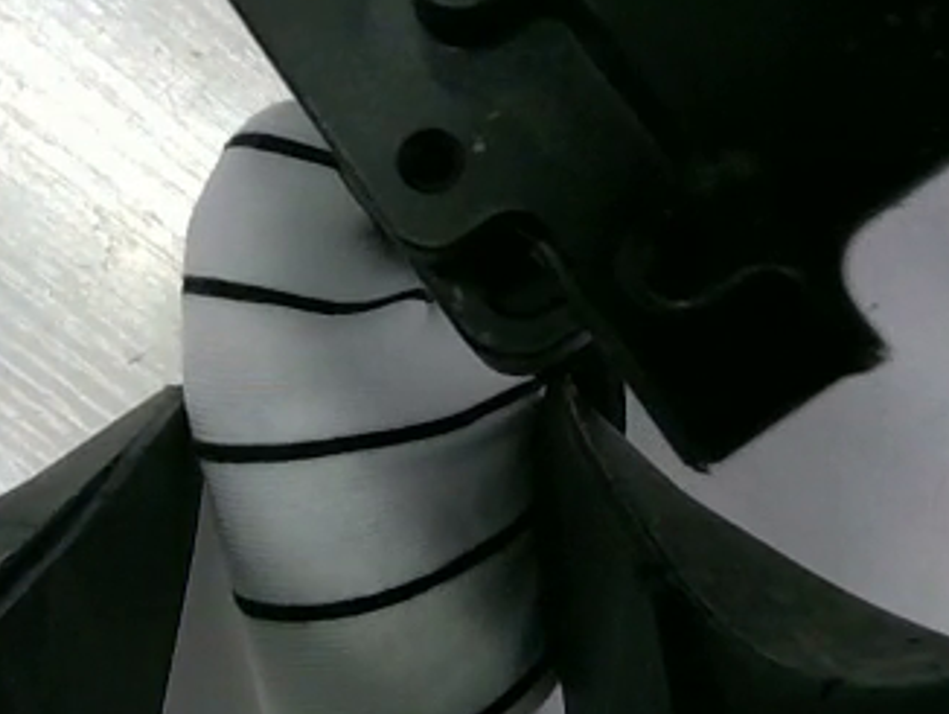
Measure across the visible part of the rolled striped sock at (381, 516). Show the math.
Physical span ≈ 3.6 cm
Edges: (226, 555), (537, 477)
Span in the image = √((537 - 226)² + (555 - 477)²) = 321 px
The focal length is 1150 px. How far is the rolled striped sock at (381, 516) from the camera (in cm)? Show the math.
Depth = focal length × physical span / span in the image = 1150 × 3.6 / 321 = 12.9 cm
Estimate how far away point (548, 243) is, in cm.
6.2
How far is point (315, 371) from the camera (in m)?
0.124
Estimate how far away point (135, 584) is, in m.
0.114
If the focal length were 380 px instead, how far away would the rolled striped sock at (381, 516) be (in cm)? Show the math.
Depth = focal length × physical span / span in the image = 380 × 3.6 / 321 = 4.3 cm
